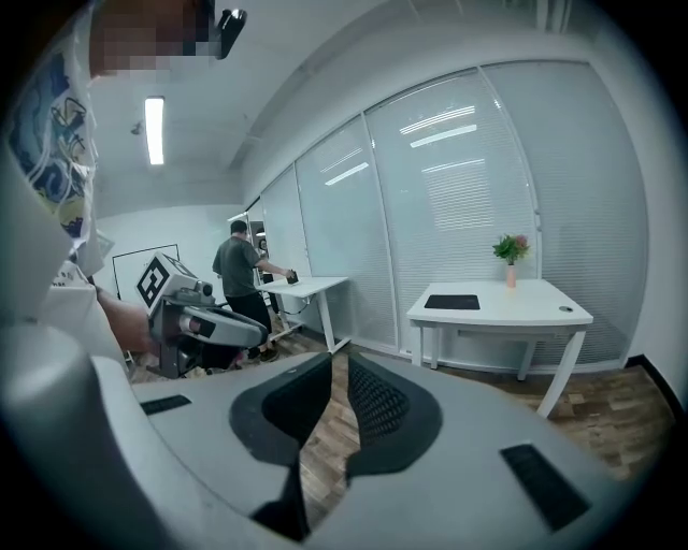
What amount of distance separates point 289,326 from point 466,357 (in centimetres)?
243.3

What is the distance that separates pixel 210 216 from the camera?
300.5 centimetres

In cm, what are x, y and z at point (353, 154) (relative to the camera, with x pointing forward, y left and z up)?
(144.5, -11.0, 119.0)

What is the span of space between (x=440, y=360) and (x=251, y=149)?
5127mm

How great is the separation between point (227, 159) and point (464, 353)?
17.713ft

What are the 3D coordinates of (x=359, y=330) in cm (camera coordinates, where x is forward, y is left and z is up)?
(180.6, -20.0, -69.2)

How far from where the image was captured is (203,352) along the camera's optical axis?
0.16 metres

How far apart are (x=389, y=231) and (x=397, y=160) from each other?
62.1 centimetres

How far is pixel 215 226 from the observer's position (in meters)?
3.10

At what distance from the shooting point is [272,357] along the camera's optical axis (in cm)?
180.4

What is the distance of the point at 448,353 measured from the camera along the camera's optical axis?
117.7 centimetres

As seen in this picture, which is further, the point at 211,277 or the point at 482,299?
the point at 211,277

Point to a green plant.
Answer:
(509, 248)

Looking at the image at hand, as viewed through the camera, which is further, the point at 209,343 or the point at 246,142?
the point at 246,142

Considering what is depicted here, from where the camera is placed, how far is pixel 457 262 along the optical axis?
1.05 metres

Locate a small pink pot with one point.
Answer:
(509, 275)

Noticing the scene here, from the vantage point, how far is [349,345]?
182.9 cm

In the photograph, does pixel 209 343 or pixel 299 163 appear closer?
pixel 209 343

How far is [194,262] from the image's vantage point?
2.71 meters
